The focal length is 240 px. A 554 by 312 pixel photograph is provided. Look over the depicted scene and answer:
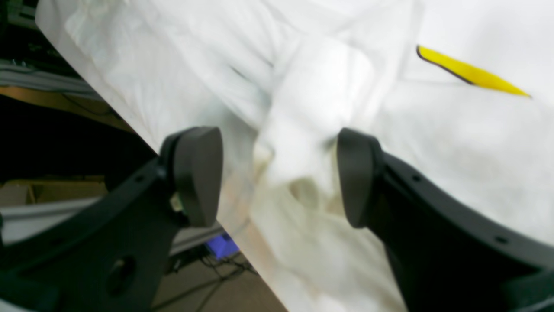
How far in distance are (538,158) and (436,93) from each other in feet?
0.210

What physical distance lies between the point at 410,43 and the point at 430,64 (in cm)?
2.0

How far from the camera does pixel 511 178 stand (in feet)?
0.442

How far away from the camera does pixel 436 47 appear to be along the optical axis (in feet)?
0.516

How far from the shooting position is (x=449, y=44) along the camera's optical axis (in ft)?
0.507

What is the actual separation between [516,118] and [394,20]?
0.317ft

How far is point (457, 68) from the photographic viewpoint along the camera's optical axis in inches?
5.99

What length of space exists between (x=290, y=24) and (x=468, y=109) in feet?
0.472

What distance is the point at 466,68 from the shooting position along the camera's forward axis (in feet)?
0.492

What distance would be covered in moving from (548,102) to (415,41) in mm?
82

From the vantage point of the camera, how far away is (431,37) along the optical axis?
158 millimetres

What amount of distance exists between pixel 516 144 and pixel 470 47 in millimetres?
66

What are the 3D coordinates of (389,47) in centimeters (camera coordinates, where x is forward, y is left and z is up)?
(16.4, -7.7, 7.5)

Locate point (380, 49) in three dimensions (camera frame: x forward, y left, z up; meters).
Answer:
(0.165, -0.071, 0.074)

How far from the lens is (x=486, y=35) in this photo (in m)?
0.147

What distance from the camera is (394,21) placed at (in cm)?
16.3

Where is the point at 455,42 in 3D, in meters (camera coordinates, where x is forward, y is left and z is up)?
(0.153, -0.116, 0.074)

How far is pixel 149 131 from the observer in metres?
0.258
